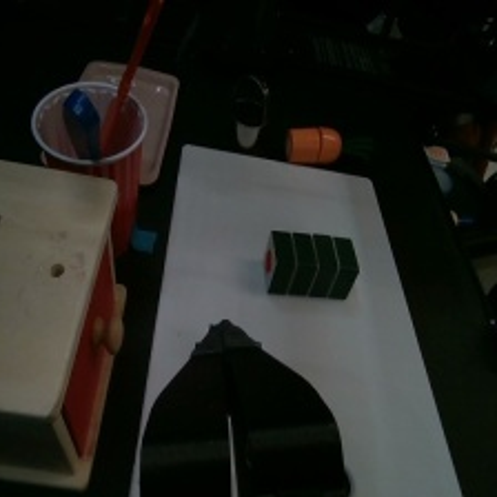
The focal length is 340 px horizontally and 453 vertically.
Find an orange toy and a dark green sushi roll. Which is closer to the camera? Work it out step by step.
Orange toy: pixel (318, 145), depth ~ 49.2 cm
Dark green sushi roll: pixel (311, 262), depth ~ 34.5 cm
Depths: 34.5 < 49.2
Closer to the camera: dark green sushi roll
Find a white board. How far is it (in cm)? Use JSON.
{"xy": [240, 200], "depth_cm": 44.7}
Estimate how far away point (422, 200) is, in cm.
49.8
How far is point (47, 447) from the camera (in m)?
0.229
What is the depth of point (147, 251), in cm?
39.0
